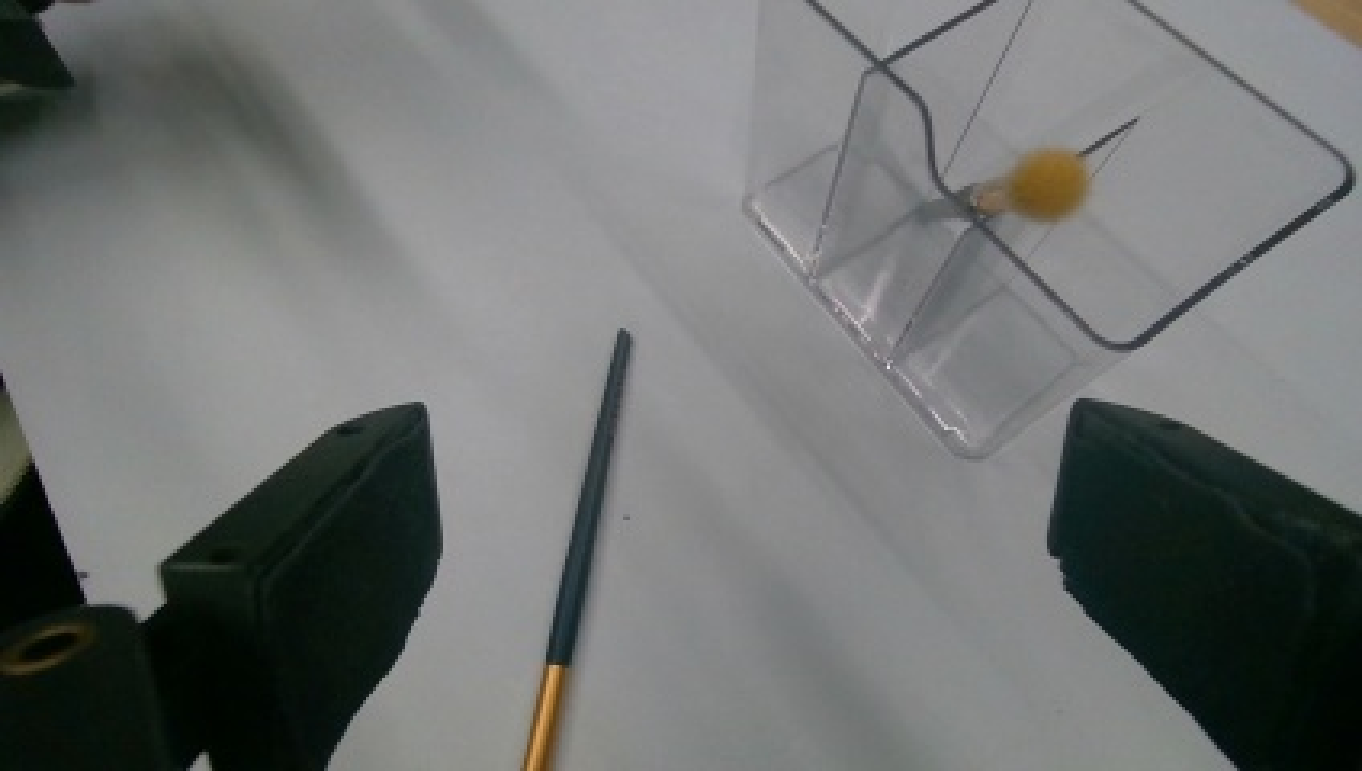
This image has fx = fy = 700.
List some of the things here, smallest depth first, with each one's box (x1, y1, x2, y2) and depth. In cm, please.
1. stick with yellow ball: [970, 148, 1089, 222]; 10.6 cm
2. clear plastic container: [745, 0, 1352, 456]; 16.8 cm
3. black and gold chopstick: [524, 328, 633, 771]; 21.1 cm

